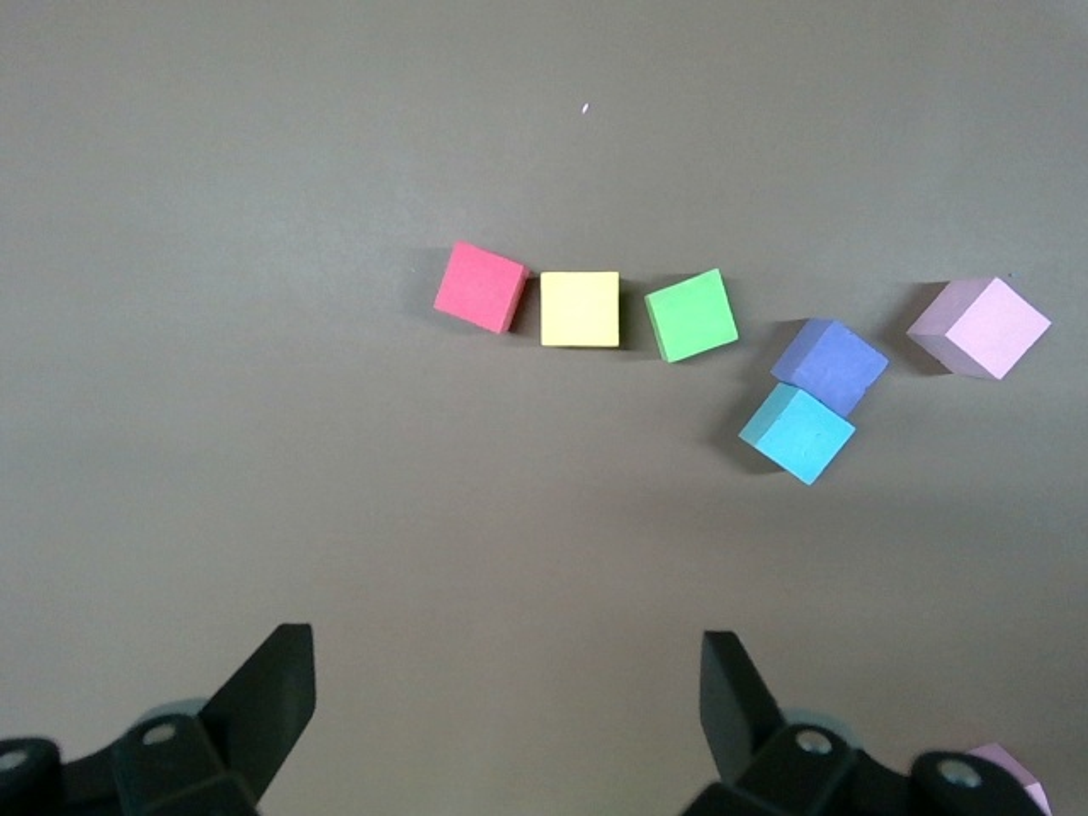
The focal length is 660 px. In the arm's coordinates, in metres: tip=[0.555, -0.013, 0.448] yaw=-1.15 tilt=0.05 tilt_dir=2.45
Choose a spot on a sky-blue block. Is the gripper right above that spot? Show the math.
Sky-blue block: at (794, 429)
Spot straight below the gripper: (561, 427)
Offset right in the image: about 0.196 m
Offset up in the image: about 0.003 m
Image right, in the arm's axes = (cos(yaw), sin(yaw)) = (cos(-1.15), sin(-1.15)) = (0.408, -0.913)
Image up, in the arm's axes = (-sin(yaw), cos(yaw)) = (0.913, 0.408)
Move = offset right * image right + offset up * image up = 0.196 * (0.408, -0.913) + 0.003 * (0.913, 0.408) = (0.083, -0.178) m
Target = tip + move = (0.555, -0.013) + (0.083, -0.178) = (0.638, -0.191) m
Length of the move = sqrt(0.083^2 + (-0.178)^2) = 0.196 m
Lined up (within 0.02 m)? 0.196 >= 0.02, so no
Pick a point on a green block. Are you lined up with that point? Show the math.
Green block: at (692, 322)
Spot straight below the gripper: (561, 427)
Offset right in the image: about 0.111 m
Offset up in the image: about 0.093 m
Image right, in the arm's axes = (cos(yaw), sin(yaw)) = (cos(-1.15), sin(-1.15)) = (0.408, -0.913)
Image up, in the arm's axes = (-sin(yaw), cos(yaw)) = (0.913, 0.408)
Move = offset right * image right + offset up * image up = 0.111 * (0.408, -0.913) + 0.093 * (0.913, 0.408) = (0.130, -0.063) m
Target = tip + move = (0.555, -0.013) + (0.130, -0.063) = (0.685, -0.076) m
Length of the move = sqrt(0.130^2 + (-0.063)^2) = 0.144 m
Lined up (within 0.02 m)? 0.144 >= 0.02, so no
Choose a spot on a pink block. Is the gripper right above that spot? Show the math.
Pink block: at (481, 288)
Spot straight below the gripper: (561, 427)
Offset right in the image: about -0.060 m
Offset up in the image: about 0.125 m
Image right, in the arm's axes = (cos(yaw), sin(yaw)) = (cos(-1.15), sin(-1.15)) = (0.408, -0.913)
Image up, in the arm's axes = (-sin(yaw), cos(yaw)) = (0.913, 0.408)
Move = offset right * image right + offset up * image up = -0.060 * (0.408, -0.913) + 0.125 * (0.913, 0.408) = (0.090, 0.106) m
Target = tip + move = (0.555, -0.013) + (0.090, 0.106) = (0.645, 0.093) m
Length of the move = sqrt(0.090^2 + 0.106^2) = 0.139 m
Lined up (within 0.02 m)? 0.139 >= 0.02, so no
